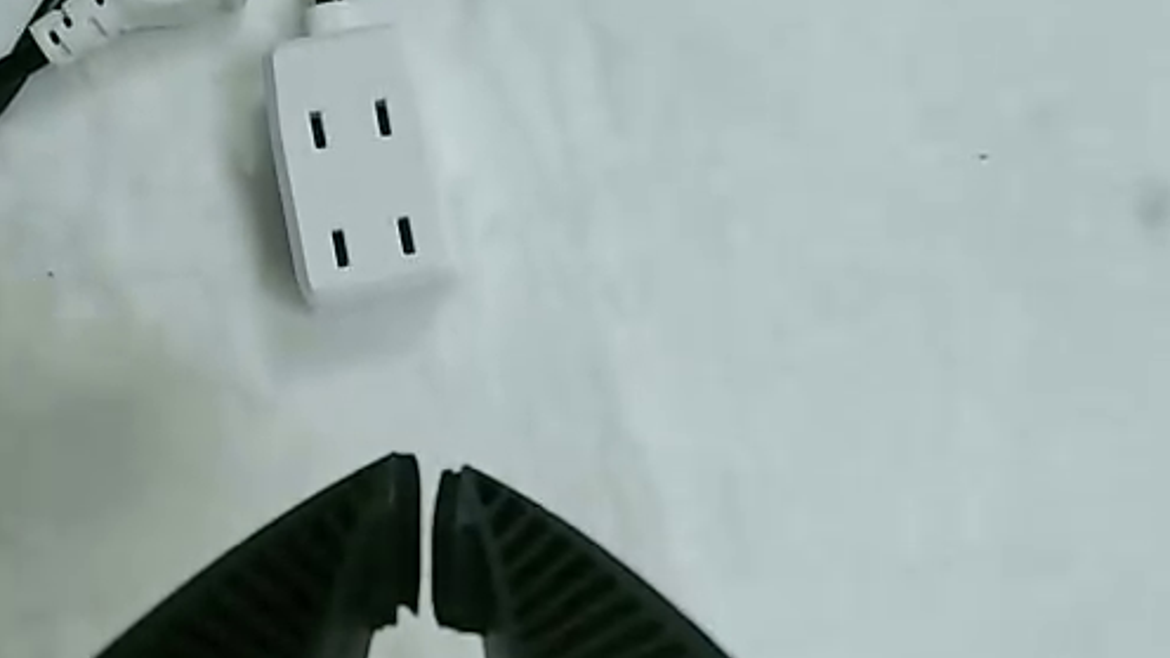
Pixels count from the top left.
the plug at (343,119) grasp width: 0.03 m
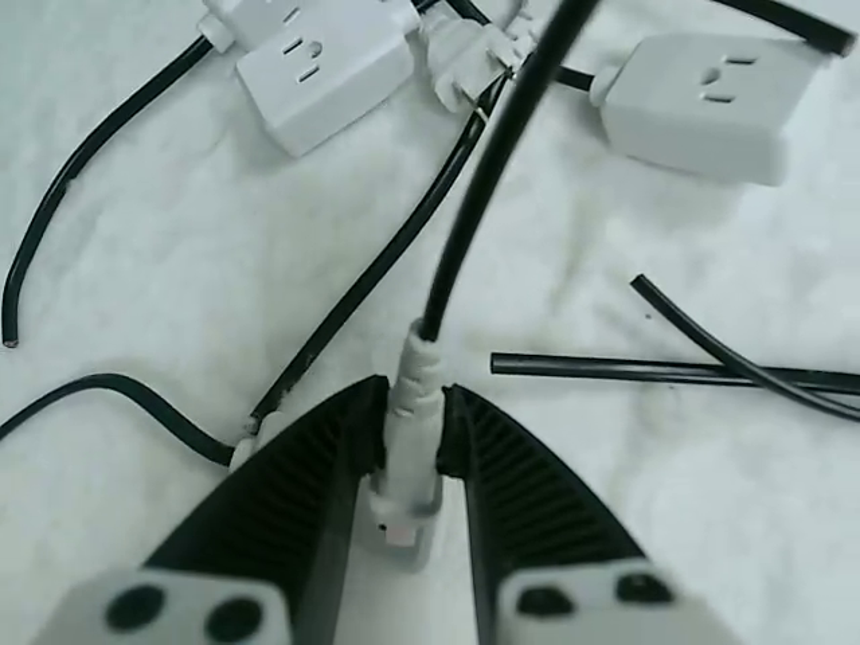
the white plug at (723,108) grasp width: 0.03 m
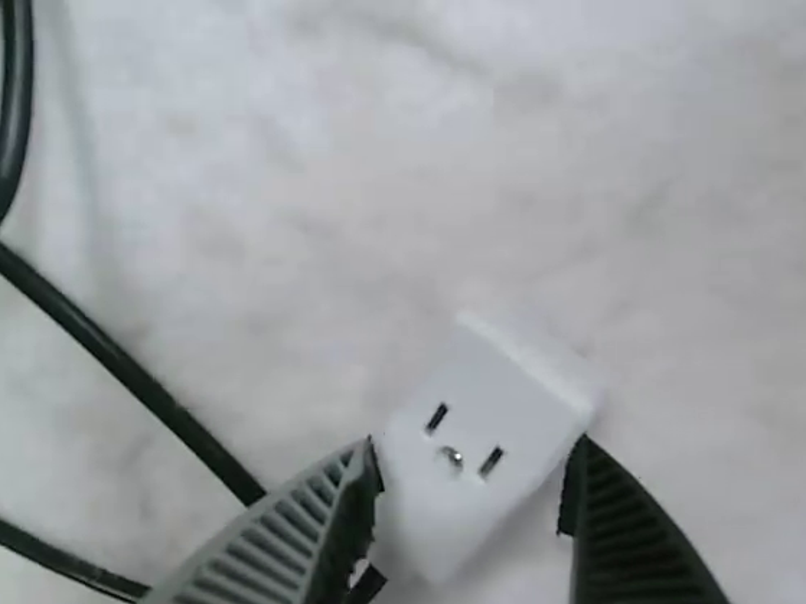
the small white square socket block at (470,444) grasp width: 0.03 m
